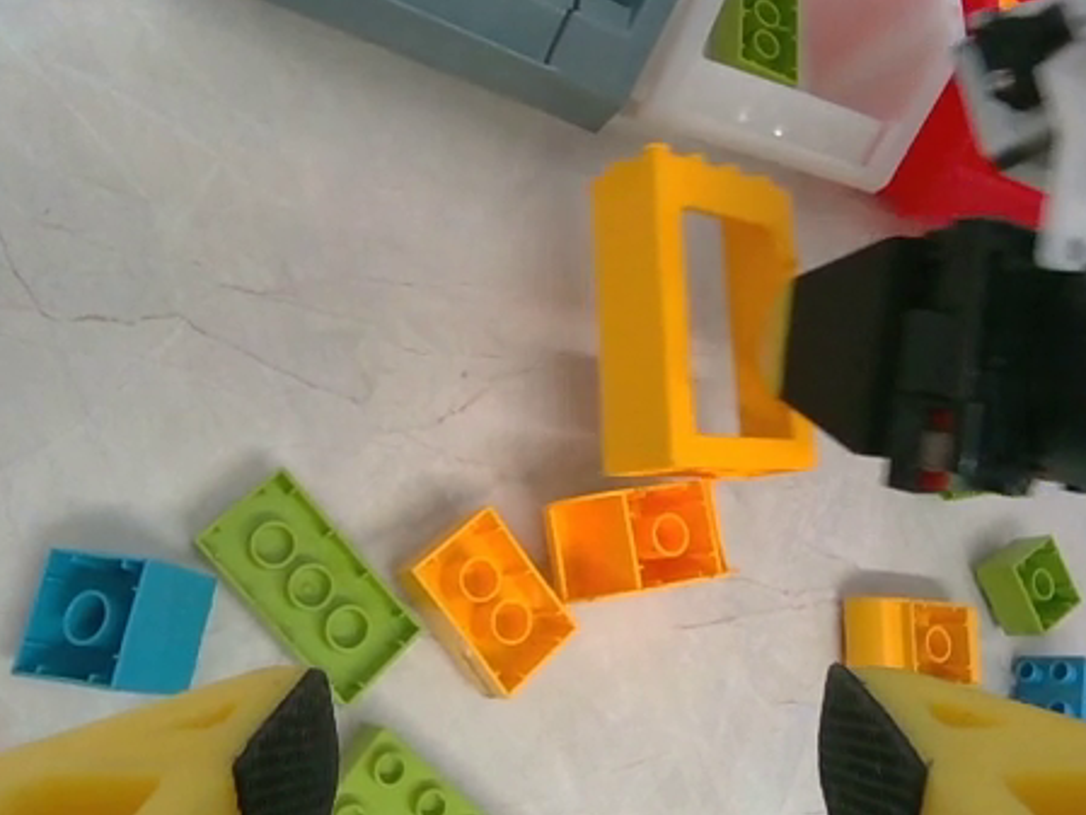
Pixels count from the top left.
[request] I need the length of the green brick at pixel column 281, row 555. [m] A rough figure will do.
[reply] 0.06 m
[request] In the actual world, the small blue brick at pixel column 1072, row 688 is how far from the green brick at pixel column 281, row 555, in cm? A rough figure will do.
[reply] 32 cm
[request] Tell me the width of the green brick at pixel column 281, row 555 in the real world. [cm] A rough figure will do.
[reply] 3 cm
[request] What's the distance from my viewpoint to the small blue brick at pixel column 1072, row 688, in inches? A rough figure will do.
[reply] 15 in
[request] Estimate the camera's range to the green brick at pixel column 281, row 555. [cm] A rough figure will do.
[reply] 27 cm
